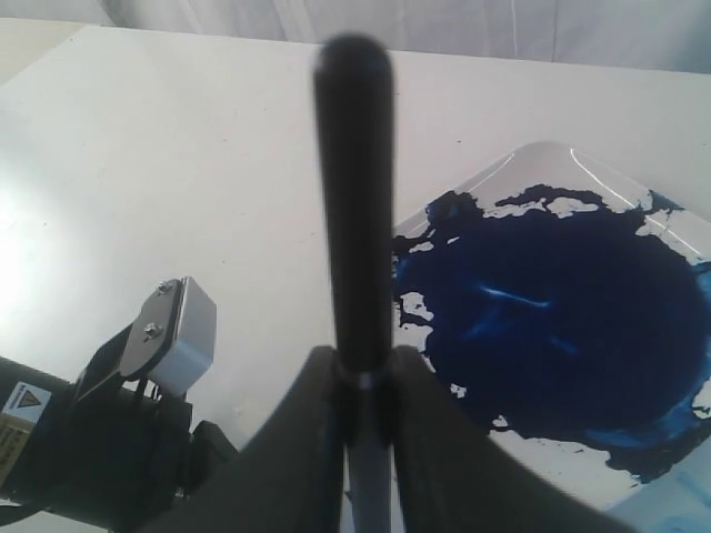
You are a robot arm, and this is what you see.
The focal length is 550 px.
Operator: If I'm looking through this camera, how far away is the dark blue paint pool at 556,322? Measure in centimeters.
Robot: 37 cm
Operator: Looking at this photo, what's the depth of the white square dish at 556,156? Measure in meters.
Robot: 0.46 m
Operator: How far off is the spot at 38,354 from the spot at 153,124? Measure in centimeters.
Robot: 34 cm
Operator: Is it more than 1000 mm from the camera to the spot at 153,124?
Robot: nope
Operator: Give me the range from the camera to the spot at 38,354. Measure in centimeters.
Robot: 48 cm
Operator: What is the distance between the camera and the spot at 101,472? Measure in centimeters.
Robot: 26 cm
